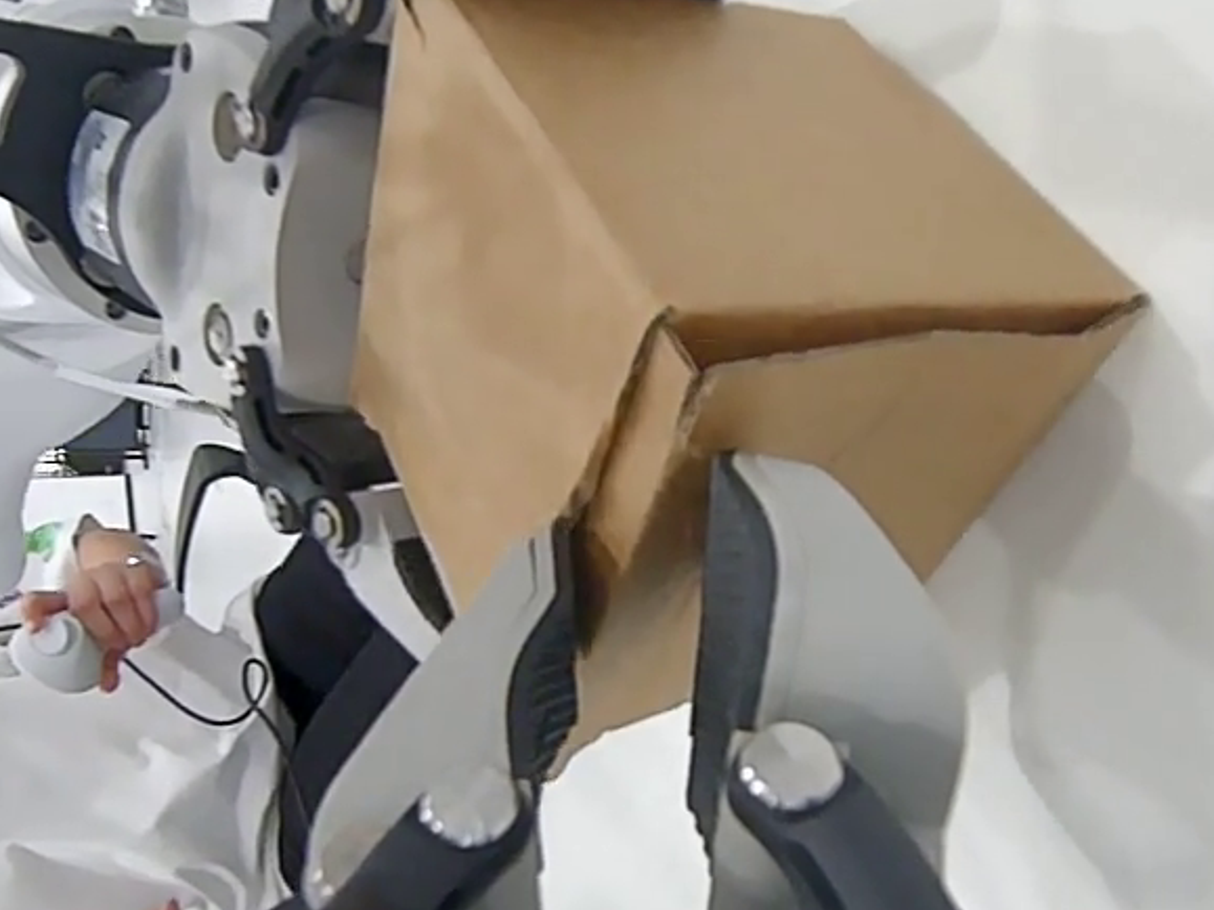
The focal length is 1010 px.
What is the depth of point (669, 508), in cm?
11.6
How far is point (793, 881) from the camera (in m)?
0.079
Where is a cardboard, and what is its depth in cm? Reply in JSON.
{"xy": [659, 233], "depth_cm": 11.2}
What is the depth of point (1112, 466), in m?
0.144
